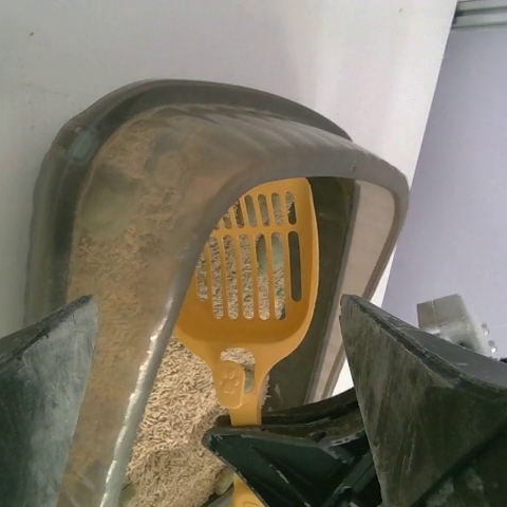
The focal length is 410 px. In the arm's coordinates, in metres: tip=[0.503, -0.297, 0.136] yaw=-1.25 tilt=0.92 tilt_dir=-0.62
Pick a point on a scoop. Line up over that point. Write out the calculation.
Scoop: at (247, 322)
Spot straight below the gripper: (63, 234)
Offset right in the image ≈ 0.079 m
Offset up in the image ≈ -0.064 m
Image right, in the arm's axes = (cos(yaw), sin(yaw)) = (cos(-1.25), sin(-1.25)) = (0.315, -0.949)
Image up, in the arm's axes = (-sin(yaw), cos(yaw)) = (0.949, 0.315)
Move = offset right · image right + offset up · image up = 0.079 · (0.315, -0.949) + (-0.064) · (0.949, 0.315) = (-0.036, -0.095) m
New position = tip + move = (0.503, -0.297) + (-0.036, -0.095) = (0.467, -0.392) m
Distance to move = √((-0.036)² + (-0.095)²) = 0.102 m
Lined up before moving (within 0.02 m)? 0.102 ≥ 0.02, so no
